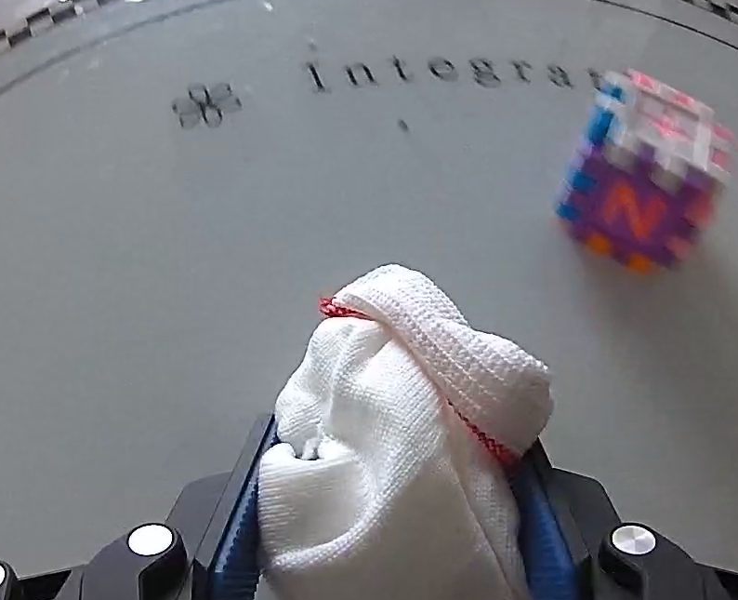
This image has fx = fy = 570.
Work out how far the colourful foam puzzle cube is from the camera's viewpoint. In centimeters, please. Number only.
13.7
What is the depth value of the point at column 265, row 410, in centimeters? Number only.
12.8
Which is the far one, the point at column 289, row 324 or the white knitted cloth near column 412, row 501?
point at column 289, row 324
